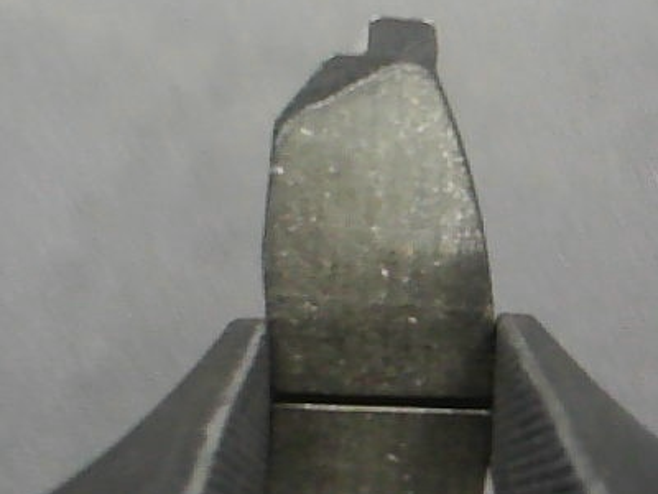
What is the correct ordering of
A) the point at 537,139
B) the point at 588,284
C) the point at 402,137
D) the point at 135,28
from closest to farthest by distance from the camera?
1. the point at 402,137
2. the point at 588,284
3. the point at 537,139
4. the point at 135,28

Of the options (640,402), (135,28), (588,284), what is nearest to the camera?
(640,402)

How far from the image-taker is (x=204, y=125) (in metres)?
0.394

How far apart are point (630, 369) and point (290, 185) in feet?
0.739

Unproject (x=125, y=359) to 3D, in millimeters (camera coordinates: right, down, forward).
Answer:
(-79, 44, 335)

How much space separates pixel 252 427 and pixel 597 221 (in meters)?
0.264

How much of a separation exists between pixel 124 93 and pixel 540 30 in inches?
8.33

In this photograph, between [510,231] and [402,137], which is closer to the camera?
[402,137]

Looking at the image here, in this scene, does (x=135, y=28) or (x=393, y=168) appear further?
(x=135, y=28)

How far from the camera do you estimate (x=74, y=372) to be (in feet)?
1.100

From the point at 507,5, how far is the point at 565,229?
0.141 m

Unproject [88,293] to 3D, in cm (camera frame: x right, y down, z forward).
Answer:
(-10.0, 1.9, 35.3)

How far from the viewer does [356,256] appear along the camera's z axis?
0.395ft

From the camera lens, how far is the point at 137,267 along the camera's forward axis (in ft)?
1.170

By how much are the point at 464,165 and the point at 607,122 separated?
26.9 centimetres

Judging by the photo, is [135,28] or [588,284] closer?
[588,284]

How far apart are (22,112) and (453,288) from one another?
1.138 ft

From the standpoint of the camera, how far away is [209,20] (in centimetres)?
43.4

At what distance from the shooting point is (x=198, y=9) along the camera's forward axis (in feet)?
1.443

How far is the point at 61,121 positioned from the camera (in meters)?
0.407

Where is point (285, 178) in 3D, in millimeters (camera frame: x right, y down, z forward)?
(-6, -10, 119)

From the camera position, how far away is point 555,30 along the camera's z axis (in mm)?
399

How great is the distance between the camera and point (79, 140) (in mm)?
399
